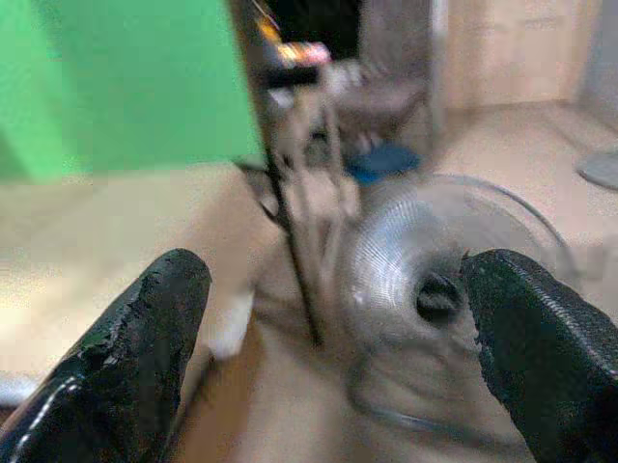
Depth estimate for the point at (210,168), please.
~49.6 cm

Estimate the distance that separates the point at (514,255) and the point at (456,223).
~65.4 cm

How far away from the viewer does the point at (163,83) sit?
~47.1 cm

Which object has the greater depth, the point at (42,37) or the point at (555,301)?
the point at (42,37)

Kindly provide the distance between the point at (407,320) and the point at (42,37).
~69.3 cm

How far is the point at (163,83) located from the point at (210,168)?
~11.3 cm

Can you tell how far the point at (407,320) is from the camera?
~72.9 cm

